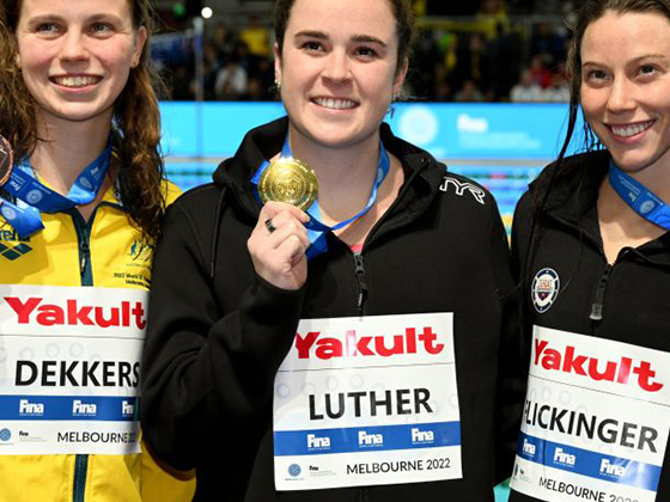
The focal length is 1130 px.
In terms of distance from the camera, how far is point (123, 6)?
7.68 feet

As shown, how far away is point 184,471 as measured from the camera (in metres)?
2.30

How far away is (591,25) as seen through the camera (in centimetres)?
226

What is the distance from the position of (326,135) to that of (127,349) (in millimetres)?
580

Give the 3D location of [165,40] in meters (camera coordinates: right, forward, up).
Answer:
(-2.36, 15.68, 2.95)

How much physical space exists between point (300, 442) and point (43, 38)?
96 centimetres

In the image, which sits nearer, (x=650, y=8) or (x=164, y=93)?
(x=650, y=8)

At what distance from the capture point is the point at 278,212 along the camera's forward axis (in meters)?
2.01

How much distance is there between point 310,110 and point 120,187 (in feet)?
1.57

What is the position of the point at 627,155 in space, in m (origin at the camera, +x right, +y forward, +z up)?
(0.58, 2.22, 0.19)

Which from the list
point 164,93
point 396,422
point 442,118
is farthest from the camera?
point 442,118

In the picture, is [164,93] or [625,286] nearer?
[625,286]

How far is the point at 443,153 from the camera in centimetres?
1411

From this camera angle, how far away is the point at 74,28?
7.43 feet

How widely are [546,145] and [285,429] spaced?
12137mm

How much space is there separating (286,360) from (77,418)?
43cm

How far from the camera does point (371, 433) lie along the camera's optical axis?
213cm

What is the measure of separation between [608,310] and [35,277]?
112 cm

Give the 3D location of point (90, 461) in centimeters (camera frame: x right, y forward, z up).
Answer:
(-48, 220, -41)

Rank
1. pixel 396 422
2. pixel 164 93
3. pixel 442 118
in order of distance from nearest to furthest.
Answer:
1. pixel 396 422
2. pixel 164 93
3. pixel 442 118

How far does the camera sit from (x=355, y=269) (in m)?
2.17

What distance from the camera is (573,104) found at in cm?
238
